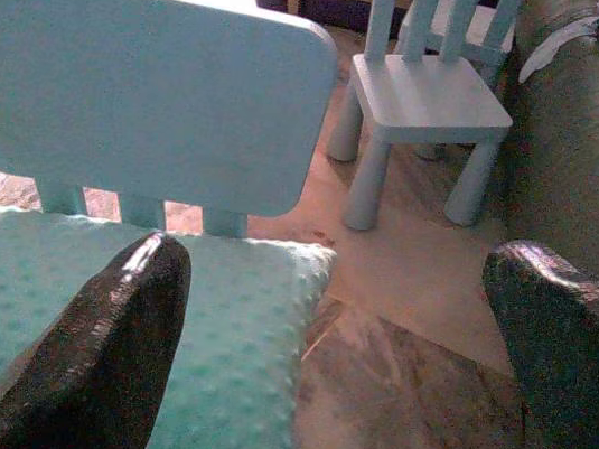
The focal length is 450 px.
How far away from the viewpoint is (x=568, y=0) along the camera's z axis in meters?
1.040

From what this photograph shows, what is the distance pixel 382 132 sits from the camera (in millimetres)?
918

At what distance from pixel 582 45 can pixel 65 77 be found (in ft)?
3.087

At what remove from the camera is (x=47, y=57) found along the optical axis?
15.67 inches

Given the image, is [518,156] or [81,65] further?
[518,156]

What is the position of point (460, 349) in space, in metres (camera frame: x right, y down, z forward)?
(0.330, 0.257, 0.923)

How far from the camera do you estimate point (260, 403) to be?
0.331 metres

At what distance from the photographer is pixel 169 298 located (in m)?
0.088

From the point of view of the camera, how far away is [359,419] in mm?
821

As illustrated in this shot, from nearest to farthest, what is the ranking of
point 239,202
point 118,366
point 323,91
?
point 118,366 < point 323,91 < point 239,202

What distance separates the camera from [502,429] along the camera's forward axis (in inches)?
32.62

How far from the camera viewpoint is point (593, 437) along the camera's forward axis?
0.069 metres

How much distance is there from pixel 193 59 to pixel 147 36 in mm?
41

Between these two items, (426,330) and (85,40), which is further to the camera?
(426,330)

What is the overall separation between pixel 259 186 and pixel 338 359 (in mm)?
550

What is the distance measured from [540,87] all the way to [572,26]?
145 mm

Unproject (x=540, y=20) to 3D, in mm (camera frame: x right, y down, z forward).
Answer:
(577, -488, 1081)

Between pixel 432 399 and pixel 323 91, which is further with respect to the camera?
pixel 432 399

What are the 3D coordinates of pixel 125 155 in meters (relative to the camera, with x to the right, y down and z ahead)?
(-0.170, -0.068, 0.445)

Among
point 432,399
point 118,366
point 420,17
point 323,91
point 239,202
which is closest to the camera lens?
point 118,366

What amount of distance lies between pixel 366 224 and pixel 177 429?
0.839 meters

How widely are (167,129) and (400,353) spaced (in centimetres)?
67.9

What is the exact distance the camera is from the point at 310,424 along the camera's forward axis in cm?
80.9
